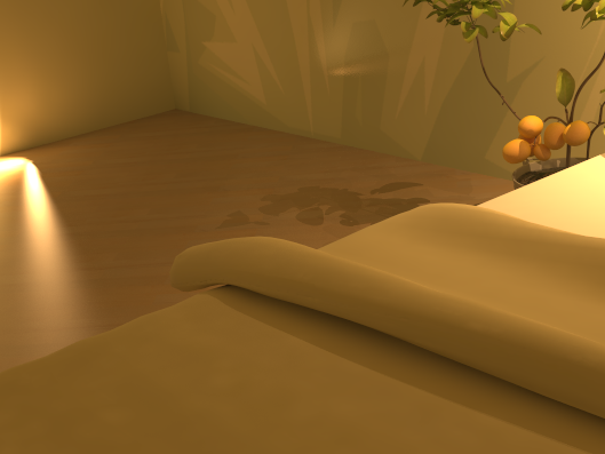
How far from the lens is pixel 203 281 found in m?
1.57

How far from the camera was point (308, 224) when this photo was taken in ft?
9.96

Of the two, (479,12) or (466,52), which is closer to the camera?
(479,12)

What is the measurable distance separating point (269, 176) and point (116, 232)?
637 mm

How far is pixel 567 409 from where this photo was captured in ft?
3.75

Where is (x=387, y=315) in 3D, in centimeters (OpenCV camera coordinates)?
(11, 11, 129)

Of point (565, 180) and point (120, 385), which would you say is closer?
point (120, 385)

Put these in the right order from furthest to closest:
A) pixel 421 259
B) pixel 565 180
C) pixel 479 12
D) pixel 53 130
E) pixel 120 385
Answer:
1. pixel 53 130
2. pixel 479 12
3. pixel 565 180
4. pixel 421 259
5. pixel 120 385

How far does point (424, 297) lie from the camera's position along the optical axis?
1284 mm

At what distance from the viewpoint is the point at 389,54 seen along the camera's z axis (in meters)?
3.48

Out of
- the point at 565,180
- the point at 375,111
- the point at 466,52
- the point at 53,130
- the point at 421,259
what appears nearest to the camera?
the point at 421,259

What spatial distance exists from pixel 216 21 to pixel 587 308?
3.13 meters

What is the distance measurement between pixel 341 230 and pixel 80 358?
1.65 metres

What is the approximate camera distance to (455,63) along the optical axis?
3251 millimetres

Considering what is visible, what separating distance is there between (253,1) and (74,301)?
69.8 inches

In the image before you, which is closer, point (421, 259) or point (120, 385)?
point (120, 385)

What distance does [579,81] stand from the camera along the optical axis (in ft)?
9.53

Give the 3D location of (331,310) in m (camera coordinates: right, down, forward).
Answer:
(0.04, 0.11, 1.37)

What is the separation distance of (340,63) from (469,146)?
65cm

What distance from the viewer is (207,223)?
10.3 ft

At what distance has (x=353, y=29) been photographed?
358 centimetres

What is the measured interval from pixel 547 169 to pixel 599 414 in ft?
5.00

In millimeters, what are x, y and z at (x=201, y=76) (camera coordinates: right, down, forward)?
(-448, -672, 4471)
